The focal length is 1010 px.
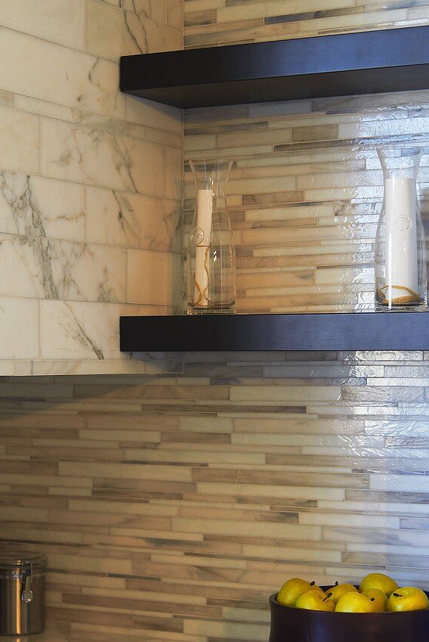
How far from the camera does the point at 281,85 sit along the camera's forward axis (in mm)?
1746

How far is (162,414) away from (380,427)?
0.44 m

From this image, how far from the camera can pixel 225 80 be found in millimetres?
1713

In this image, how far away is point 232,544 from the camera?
1.90 metres

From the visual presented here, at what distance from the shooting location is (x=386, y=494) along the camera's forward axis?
1.77 meters

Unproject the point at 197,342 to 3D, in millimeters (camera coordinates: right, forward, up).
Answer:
(-28, 1682, -37)

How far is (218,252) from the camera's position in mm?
1784

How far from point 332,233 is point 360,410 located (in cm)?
33

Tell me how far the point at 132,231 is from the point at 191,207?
21 cm

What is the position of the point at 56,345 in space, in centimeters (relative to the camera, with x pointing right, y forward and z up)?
(-25, 161, -4)

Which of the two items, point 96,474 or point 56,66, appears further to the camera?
point 96,474

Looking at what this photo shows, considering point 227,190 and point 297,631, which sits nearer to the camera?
point 297,631

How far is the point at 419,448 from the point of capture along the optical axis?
5.75 feet

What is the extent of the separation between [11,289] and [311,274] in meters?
0.58

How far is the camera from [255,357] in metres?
1.89

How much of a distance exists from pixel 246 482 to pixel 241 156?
24.3 inches

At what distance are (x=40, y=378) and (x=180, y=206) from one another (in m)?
0.47

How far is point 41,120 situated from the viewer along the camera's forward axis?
1.60 meters

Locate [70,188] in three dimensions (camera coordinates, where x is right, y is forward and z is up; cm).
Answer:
(-24, 166, 22)

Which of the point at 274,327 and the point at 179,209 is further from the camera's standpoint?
the point at 179,209

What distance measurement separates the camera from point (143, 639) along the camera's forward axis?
1.95 meters
